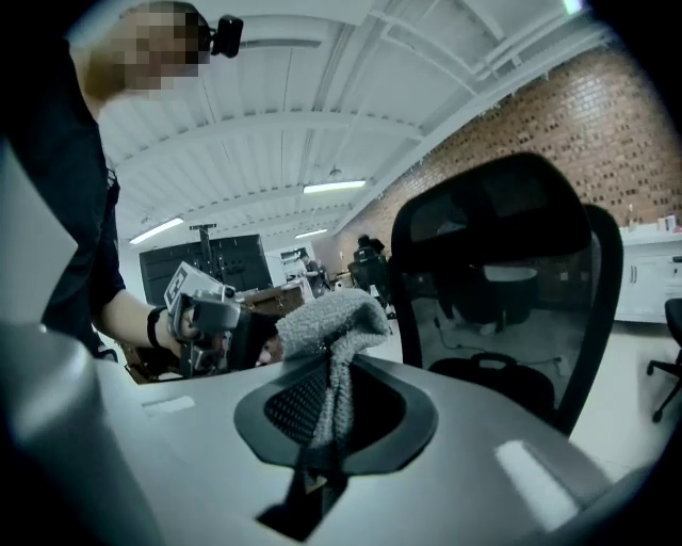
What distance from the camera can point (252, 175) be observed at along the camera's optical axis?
2177mm

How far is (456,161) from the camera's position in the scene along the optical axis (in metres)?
1.712

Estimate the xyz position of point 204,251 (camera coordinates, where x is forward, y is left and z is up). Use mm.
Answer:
(1143, 1186, 173)

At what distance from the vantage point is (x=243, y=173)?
2.041 metres

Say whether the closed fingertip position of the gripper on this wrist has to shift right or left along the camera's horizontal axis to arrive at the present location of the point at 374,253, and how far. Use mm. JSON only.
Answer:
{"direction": "right", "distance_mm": 431}

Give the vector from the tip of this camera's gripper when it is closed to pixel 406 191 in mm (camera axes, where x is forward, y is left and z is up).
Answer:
(2603, -1217, 1537)

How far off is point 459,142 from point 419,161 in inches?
30.46

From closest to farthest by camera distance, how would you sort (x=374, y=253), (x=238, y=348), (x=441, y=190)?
(x=238, y=348) < (x=441, y=190) < (x=374, y=253)

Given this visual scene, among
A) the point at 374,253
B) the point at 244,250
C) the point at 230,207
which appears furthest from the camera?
the point at 230,207

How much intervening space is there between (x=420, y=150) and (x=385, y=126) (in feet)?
2.593

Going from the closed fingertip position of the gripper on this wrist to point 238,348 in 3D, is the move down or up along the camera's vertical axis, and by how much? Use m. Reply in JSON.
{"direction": "down", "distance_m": 0.050}

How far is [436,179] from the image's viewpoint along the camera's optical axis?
210.8cm

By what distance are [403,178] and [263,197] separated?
8.762 feet

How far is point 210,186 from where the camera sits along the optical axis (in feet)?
6.412

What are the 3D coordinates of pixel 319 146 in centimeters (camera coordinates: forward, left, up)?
(204.1, 33.1, 185.0)

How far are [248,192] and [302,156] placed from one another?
123.1 centimetres

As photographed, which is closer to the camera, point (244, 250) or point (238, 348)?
point (238, 348)

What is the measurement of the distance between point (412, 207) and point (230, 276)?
1.524 meters

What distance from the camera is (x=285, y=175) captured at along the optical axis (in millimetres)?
2492

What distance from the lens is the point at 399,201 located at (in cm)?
294.2

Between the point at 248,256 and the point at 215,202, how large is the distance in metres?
2.024

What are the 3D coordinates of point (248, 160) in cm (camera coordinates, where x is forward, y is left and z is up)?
(182.8, 130.3, 155.8)

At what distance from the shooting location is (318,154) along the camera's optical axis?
2.201 metres

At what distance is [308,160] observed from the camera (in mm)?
2300

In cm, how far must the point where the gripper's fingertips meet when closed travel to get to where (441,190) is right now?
33.0

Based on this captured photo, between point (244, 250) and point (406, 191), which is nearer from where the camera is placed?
point (244, 250)
